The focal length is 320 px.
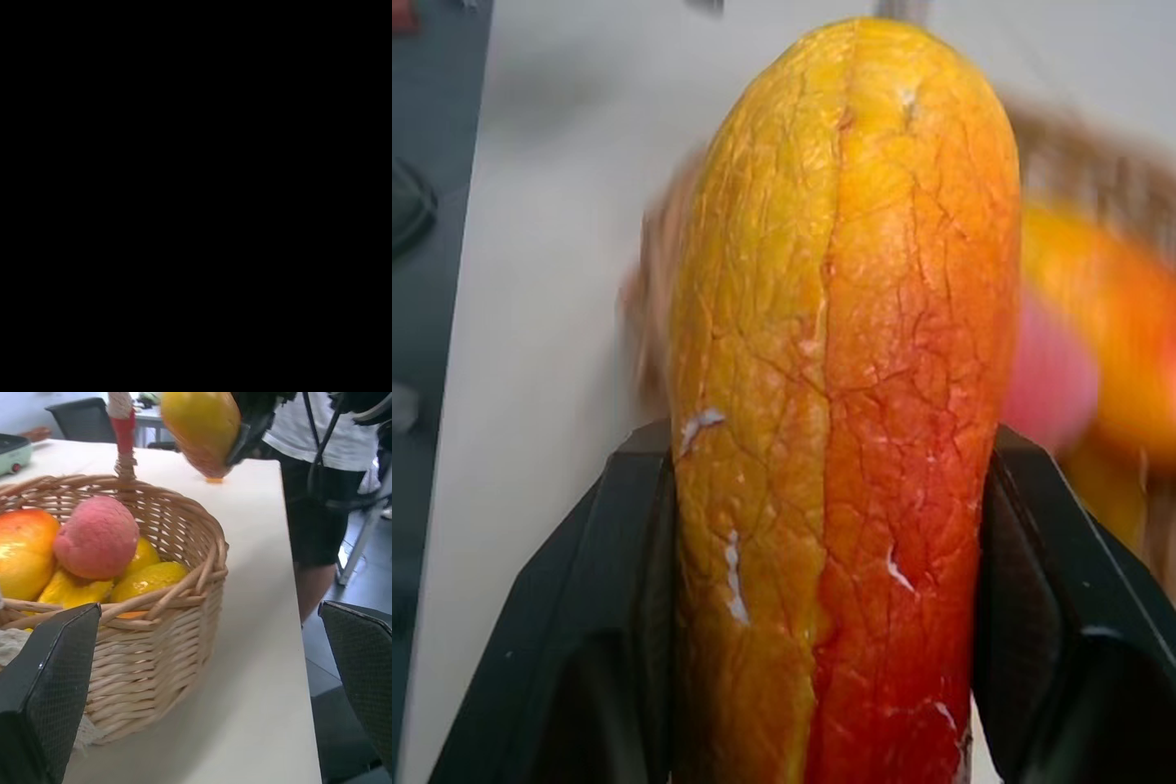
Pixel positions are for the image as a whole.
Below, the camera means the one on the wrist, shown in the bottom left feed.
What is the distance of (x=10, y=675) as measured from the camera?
0.059m

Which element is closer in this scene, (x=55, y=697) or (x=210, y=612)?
(x=55, y=697)

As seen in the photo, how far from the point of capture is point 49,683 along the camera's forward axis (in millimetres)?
61

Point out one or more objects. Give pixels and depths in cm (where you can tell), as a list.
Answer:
- basket [159, 638]: 14.9 cm
- person [328, 466]

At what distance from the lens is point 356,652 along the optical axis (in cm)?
8.5

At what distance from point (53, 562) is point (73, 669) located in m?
0.157

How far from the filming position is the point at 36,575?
19.7cm

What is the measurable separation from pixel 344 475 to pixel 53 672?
0.937m

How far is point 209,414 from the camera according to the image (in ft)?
0.642

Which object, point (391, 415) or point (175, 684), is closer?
point (175, 684)

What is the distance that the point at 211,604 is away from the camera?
182 mm

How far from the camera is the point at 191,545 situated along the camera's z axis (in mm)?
256

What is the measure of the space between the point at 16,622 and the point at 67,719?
6.1cm

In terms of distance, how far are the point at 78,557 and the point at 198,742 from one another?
139 millimetres

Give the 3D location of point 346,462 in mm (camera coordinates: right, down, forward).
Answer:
(373, -316, 822)

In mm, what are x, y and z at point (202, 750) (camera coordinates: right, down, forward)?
(4, 102, 200)

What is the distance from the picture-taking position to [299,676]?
258 millimetres

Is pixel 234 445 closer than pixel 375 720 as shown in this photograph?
No
